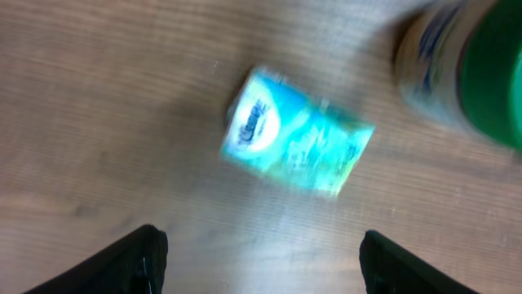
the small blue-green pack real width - 0.050 m
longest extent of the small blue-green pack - 0.073 m
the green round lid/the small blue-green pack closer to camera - The green round lid
